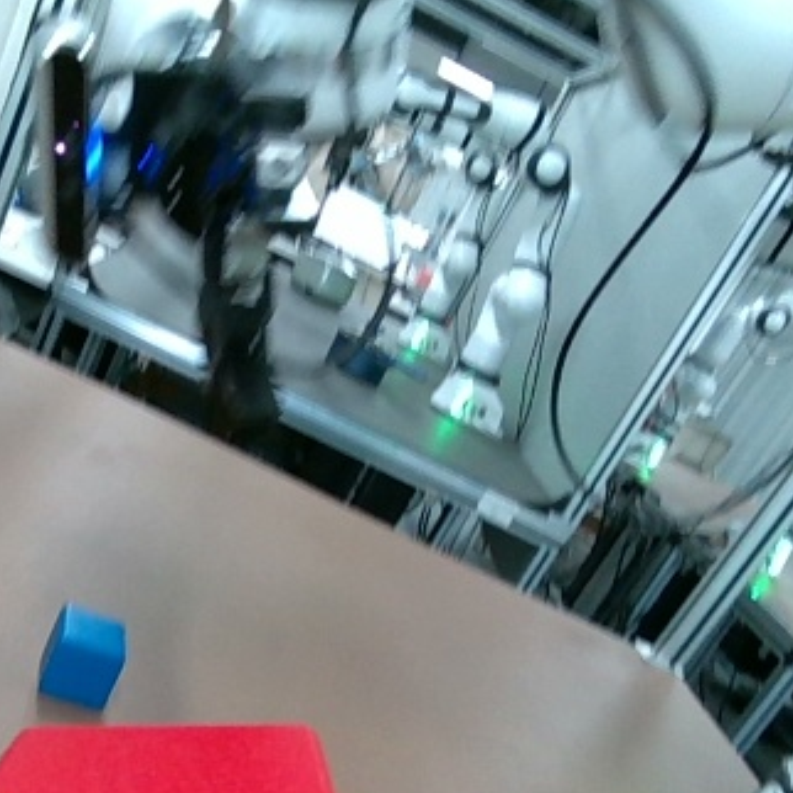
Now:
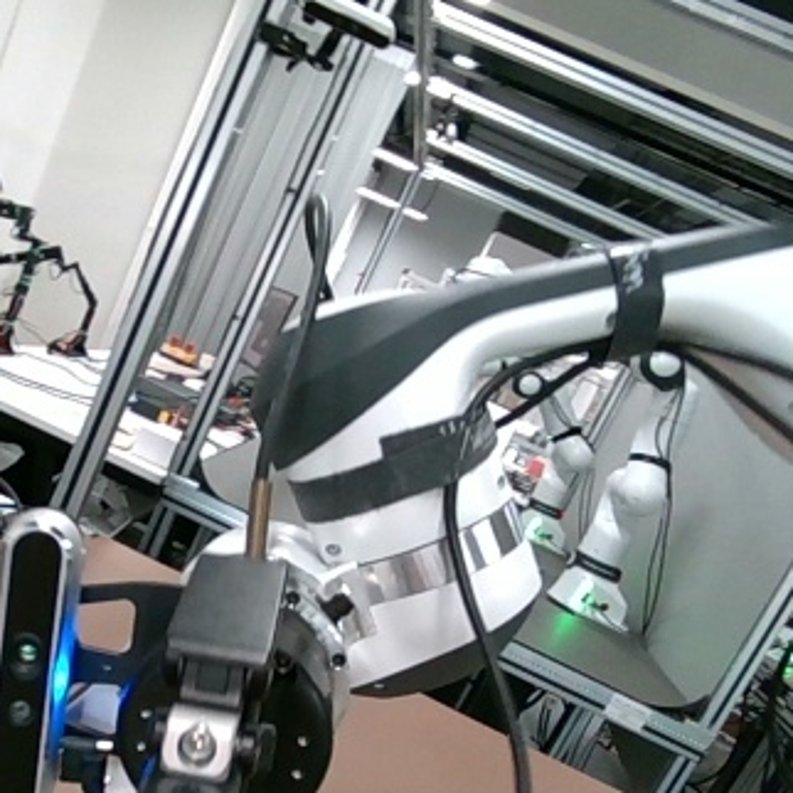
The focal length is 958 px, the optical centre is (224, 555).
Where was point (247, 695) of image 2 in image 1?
moved
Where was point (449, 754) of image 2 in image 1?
[332, 541]
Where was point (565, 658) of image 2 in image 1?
[443, 460]
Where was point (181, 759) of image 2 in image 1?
moved
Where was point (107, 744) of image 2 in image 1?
moved
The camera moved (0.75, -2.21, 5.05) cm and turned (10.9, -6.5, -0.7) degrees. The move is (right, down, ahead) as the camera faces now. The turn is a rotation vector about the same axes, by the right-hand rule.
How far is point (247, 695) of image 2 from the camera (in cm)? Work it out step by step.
Same point in image 1: it moved, so can't triangulate
Depth by eye ~ 30.6 cm
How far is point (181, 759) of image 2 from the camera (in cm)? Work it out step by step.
Same point in image 1: it moved, so can't triangulate
Depth by eye ~ 28.7 cm
